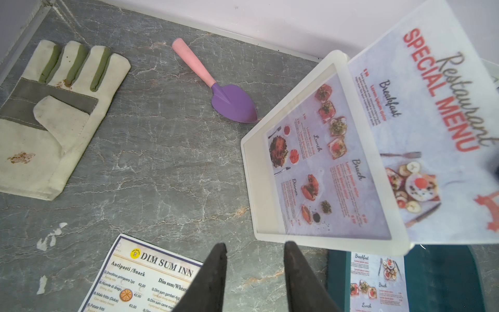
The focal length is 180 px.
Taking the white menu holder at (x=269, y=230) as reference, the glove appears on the left side in the photo.
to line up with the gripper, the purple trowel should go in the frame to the right.
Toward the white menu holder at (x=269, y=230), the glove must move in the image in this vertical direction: down.
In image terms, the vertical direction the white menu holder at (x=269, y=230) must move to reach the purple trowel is up.
